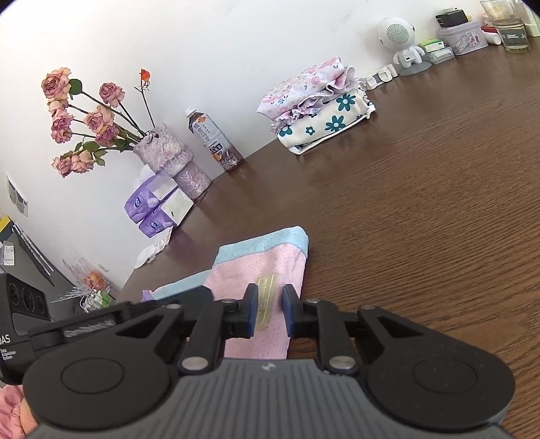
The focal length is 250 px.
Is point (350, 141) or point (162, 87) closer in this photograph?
point (350, 141)

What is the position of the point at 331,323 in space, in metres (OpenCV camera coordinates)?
(0.020, 0.031, 0.077)

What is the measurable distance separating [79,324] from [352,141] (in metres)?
0.369

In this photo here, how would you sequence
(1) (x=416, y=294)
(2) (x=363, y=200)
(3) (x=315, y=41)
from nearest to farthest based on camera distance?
(1) (x=416, y=294) < (2) (x=363, y=200) < (3) (x=315, y=41)

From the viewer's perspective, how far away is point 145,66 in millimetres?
556

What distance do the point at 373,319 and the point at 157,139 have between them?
0.701 meters

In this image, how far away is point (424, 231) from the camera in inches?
6.10

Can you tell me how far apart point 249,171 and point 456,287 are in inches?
19.80

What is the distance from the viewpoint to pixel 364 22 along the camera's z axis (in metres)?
0.397

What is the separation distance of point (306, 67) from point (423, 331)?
23.94 inches

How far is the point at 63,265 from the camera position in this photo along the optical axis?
180.3 centimetres

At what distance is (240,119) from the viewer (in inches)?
24.80

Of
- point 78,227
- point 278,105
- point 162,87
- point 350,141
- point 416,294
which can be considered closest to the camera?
point 416,294

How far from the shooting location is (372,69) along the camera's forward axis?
0.467m

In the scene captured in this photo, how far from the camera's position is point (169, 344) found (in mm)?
70

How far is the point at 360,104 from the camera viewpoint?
33.9 centimetres

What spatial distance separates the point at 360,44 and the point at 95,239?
1601 millimetres

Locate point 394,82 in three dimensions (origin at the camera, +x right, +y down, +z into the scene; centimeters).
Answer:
(25.9, -30.2, 41.4)

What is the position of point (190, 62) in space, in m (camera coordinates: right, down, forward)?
(-0.212, -0.442, 0.542)

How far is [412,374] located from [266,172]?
45.1 centimetres

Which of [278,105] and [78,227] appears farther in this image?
[78,227]

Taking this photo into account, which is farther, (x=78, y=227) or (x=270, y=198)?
(x=78, y=227)

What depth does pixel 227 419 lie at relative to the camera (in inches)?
1.52
